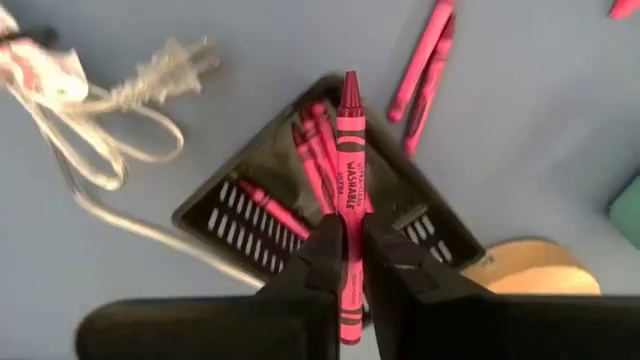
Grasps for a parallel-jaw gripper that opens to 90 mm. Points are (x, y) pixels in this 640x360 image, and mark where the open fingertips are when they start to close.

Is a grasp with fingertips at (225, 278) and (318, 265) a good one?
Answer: No

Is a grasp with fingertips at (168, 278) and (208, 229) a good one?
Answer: No

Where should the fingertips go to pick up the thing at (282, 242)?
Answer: [[206, 152], [304, 242]]

